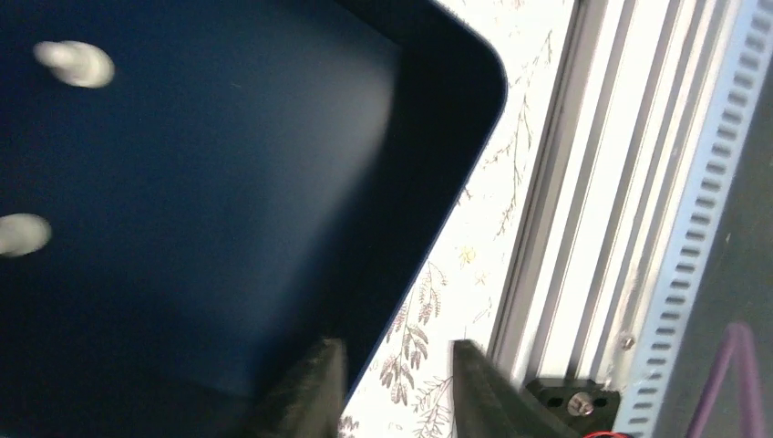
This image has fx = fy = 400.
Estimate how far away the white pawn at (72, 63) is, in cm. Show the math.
Physical size ≈ 1.6 cm
Opposite edges: (70, 84), (76, 41)
Apparent size = sqrt((76 - 70)^2 + (84 - 41)^2) = 43 px
Depth = focal length * physical size / apparent size = 400 * 1.6 / 43 = 14.9 cm
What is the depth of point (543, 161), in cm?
21.9
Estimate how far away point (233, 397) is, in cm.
6.3
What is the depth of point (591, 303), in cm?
24.1
